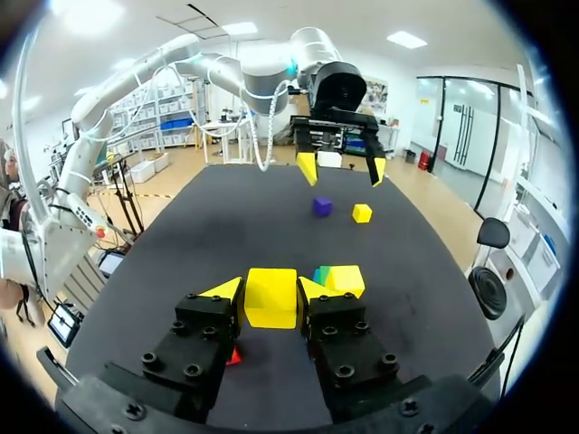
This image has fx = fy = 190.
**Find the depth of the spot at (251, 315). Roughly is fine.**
10 centimeters.

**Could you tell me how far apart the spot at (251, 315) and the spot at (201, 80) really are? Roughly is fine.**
446 centimeters.

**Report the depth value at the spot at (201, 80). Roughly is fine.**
313 centimeters.

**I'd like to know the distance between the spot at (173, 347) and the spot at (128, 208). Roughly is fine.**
231 centimeters.

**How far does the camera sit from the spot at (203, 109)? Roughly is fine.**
358 centimeters.

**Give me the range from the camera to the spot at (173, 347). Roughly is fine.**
5 centimeters.

